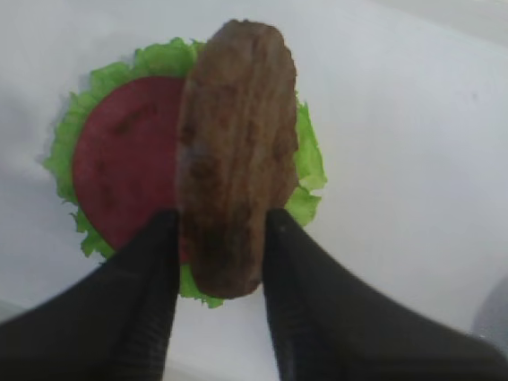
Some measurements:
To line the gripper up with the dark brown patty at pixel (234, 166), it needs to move 0.003 metres right.
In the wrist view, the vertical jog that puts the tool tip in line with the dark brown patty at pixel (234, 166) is 0.033 metres up.
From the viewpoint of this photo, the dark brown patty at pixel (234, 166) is 0.106 metres away.
